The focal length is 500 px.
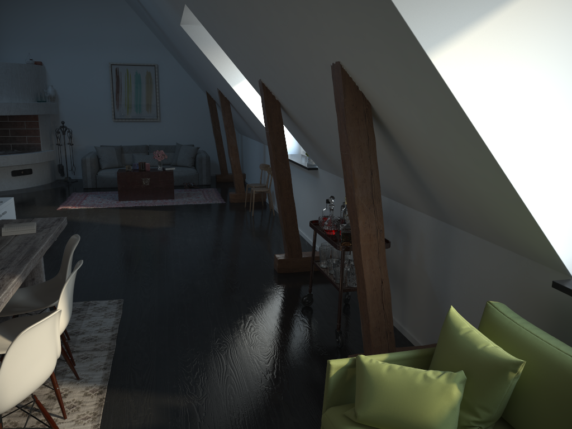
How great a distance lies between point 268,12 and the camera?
285 centimetres

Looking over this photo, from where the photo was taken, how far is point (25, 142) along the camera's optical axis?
382 inches

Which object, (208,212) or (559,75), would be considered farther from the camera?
(208,212)

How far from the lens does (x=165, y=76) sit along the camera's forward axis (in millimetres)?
10573

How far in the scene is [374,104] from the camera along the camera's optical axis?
2540 millimetres

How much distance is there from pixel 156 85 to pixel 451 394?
9.95 metres

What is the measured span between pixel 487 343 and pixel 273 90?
10.1 feet

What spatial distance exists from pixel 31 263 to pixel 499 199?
247cm

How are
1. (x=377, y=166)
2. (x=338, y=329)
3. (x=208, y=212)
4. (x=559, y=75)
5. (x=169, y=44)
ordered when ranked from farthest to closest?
1. (x=169, y=44)
2. (x=208, y=212)
3. (x=338, y=329)
4. (x=377, y=166)
5. (x=559, y=75)

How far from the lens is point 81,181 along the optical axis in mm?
10255

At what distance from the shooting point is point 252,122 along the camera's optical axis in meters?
7.48

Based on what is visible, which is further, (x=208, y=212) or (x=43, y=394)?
(x=208, y=212)

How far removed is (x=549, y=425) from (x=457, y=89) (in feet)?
4.00

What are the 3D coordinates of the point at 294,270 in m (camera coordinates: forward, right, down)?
(4.96, 0.09, 0.56)

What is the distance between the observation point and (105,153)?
9737 mm

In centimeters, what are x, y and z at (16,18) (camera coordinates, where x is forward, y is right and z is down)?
(969, -527, -384)

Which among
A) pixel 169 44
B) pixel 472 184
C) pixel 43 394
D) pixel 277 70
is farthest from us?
pixel 169 44

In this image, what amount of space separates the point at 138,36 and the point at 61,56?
1583 mm

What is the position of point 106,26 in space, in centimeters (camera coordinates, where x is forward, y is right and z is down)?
(1010, -365, -383)

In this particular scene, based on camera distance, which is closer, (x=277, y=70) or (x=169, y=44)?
(x=277, y=70)

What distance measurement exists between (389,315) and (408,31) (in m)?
1.70

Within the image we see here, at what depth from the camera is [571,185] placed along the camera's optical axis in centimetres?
200

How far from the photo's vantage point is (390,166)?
3.13 meters
